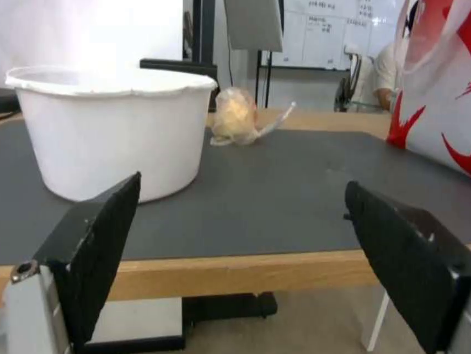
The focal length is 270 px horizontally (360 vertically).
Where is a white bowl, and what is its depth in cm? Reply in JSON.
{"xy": [111, 131], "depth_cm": 24.8}
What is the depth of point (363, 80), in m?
2.251
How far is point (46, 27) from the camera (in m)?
0.722
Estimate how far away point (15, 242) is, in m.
0.226
